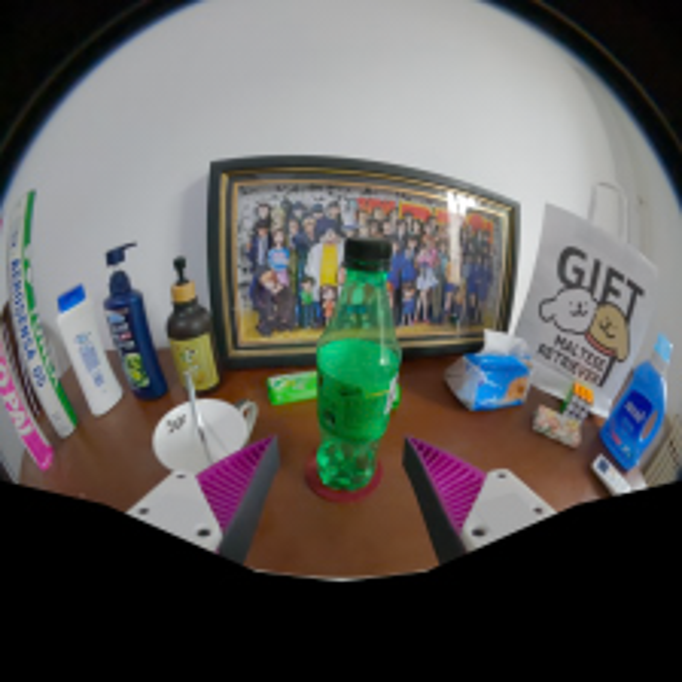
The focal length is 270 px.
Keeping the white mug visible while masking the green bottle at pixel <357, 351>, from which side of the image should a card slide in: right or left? right
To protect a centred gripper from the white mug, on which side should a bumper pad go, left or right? left
